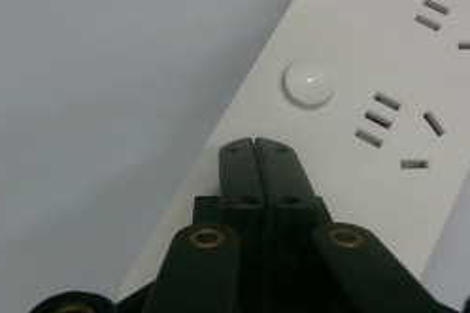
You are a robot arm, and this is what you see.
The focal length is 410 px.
Let's figure out how wide the round button at (308, 85) is. I need it in centimetres.
Answer: ~1.4 centimeters.
Taking depth into account, what's the distance between the power strip at (372, 87) and the round button at (308, 85)? I need it in centimetres.
Answer: ~1.9 centimeters.
Give me the depth of the round button at (308, 85). I need it in centimetres.
Answer: ~11.7 centimeters.
